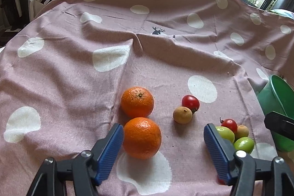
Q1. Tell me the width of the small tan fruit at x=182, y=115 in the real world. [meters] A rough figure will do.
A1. Around 0.03 m across.

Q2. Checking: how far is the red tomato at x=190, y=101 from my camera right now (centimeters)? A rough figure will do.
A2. I'd say 21 cm.

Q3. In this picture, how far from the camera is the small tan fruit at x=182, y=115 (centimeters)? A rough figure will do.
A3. Depth: 19 cm.

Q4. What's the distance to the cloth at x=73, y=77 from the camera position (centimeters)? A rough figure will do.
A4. I'd estimate 18 cm.

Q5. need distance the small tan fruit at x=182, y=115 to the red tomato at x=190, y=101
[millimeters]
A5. That's roughly 30 mm.

